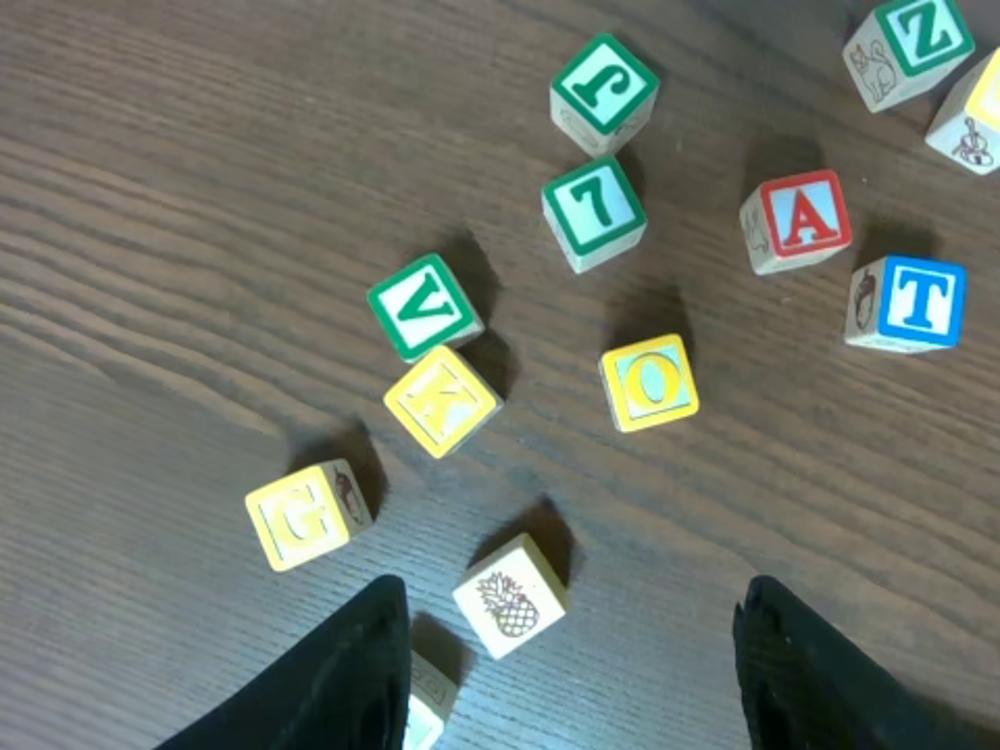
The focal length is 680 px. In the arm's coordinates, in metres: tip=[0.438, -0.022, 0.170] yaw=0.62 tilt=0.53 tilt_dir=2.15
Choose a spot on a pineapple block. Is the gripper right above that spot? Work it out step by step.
Pineapple block: pixel (509, 594)
Spot straight below the gripper: (553, 494)
Error right in the image ≈ -0.015 m
Error up in the image ≈ -0.033 m
Image right, in the arm's axes = (cos(yaw), sin(yaw)) = (cos(0.62), sin(0.62)) = (0.814, 0.581)
Image up, in the arm's axes = (-sin(yaw), cos(yaw)) = (-0.581, 0.814)
Move = error right × image right + error up × image up = -0.015 × (0.814, 0.581) + (-0.033) × (-0.581, 0.814) = (0.007, -0.036) m
Target = tip + move = (0.438, -0.022) + (0.007, -0.036) = (0.445, -0.058) m
Distance to move = √(0.007² + (-0.036)²) = 0.037 m
Lined up (within 0.02 m)? 0.037 ≥ 0.02, so no
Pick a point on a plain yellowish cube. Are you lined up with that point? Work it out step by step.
Plain yellowish cube: pixel (309, 513)
Spot straight below the gripper: (553, 494)
Error right in the image ≈ -0.087 m
Error up in the image ≈ -0.004 m
Image right, in the arm's axes = (cos(yaw), sin(yaw)) = (cos(0.62), sin(0.62)) = (0.814, 0.581)
Image up, in the arm's axes = (-sin(yaw), cos(yaw)) = (-0.581, 0.814)
Move = error right × image right + error up × image up = -0.087 × (0.814, 0.581) + (-0.004) × (-0.581, 0.814) = (-0.068, -0.054) m
Target = tip + move = (0.438, -0.022) + (-0.068, -0.054) = (0.370, -0.076) m
Distance to move = √((-0.068)² + (-0.054)²) = 0.087 m
Lined up (within 0.02 m)? 0.087 ≥ 0.02, so no
